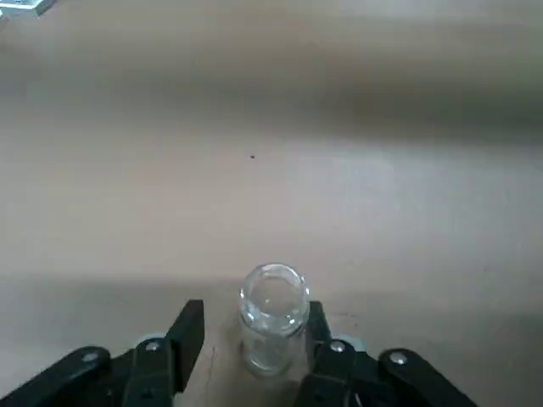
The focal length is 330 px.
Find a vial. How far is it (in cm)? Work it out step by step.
Location: (274, 292)
Opposite edges: (241, 321), (307, 317)
Size in pixels = √((307 − 241)² + (321 − 317)²) = 66 px
Physical size ≈ 2.6 cm
Distance from the camera = focal length × physical size / size in pixels = 330 × 2.6 / 66 = 13.0 cm
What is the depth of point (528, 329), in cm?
17.8
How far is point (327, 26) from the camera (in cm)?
36.9
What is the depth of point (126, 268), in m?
0.194
